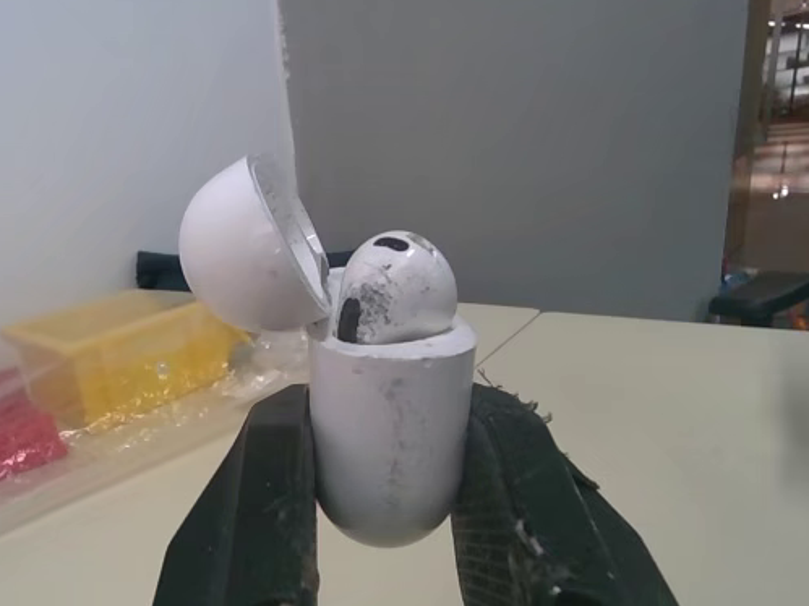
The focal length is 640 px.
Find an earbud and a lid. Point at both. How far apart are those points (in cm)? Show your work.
Earbud: pixel (399, 298), depth ≈ 7.3 cm
Lid: pixel (255, 266), depth ≈ 7.1 cm
Offset in the image plane ≈ 1.7 cm
Depth offset = 7.3 - 7.1 = 0.2 cm
Distance = √(offset in the image plane² + depth offset²) = √(1.7² + 0.2²) = 1.7 cm
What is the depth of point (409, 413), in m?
0.07
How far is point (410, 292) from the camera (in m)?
0.07
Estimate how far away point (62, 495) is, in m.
0.40
